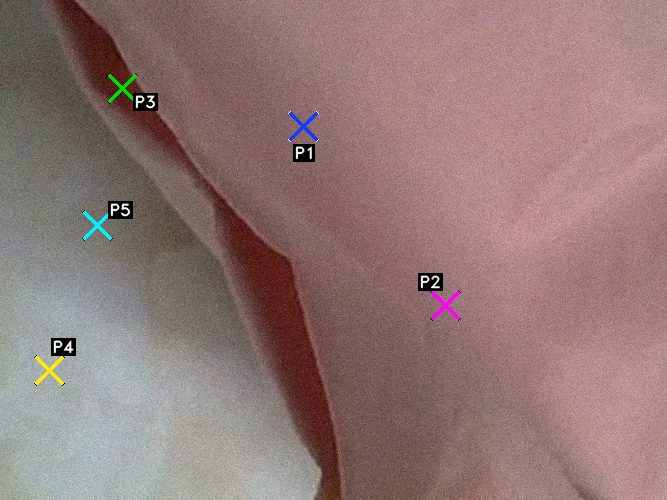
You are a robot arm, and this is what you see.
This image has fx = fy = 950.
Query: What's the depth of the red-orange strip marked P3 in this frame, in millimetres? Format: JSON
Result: {"result_mm": 151}
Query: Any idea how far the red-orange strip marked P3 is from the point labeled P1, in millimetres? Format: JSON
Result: {"result_mm": 37}
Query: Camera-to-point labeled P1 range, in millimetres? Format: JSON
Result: {"result_mm": 175}
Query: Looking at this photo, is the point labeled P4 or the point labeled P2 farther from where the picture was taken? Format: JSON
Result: {"result": "point labeled P2"}
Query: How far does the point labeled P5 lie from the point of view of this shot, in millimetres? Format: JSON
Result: {"result_mm": 164}
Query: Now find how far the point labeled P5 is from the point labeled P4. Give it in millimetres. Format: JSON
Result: {"result_mm": 26}
